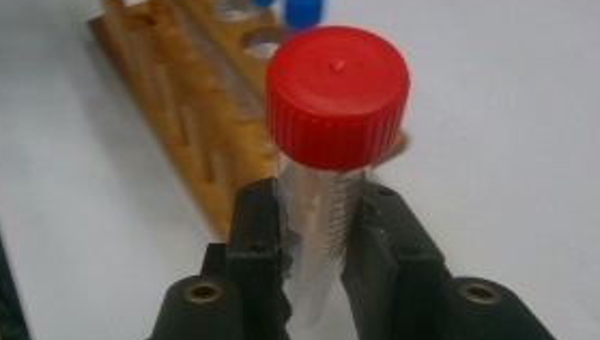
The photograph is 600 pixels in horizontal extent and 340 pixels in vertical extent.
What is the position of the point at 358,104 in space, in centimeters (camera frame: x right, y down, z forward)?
(0.6, -0.7, 5.4)

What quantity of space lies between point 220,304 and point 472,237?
21.3 centimetres

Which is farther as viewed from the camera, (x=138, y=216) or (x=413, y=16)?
(x=413, y=16)

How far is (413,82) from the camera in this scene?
0.33 metres

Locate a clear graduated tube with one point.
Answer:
(319, 250)

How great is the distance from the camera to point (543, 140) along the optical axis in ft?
0.98

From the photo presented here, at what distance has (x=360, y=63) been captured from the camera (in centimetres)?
5.8

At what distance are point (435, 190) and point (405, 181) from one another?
1.7cm

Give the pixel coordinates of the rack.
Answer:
(179, 57)

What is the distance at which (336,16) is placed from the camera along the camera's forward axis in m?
0.37

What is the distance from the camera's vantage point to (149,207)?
0.25 metres

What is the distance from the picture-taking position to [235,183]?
209 mm

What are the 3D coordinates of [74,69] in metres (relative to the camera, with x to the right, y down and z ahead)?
(-0.156, -0.069, 0.315)

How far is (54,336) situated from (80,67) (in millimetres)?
189

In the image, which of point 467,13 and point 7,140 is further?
point 467,13

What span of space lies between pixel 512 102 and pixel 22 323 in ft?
1.11

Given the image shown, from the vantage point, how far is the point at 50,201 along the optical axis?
0.824 feet

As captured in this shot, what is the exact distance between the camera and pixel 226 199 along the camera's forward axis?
0.703ft

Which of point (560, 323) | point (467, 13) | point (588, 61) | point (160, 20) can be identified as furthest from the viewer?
point (467, 13)
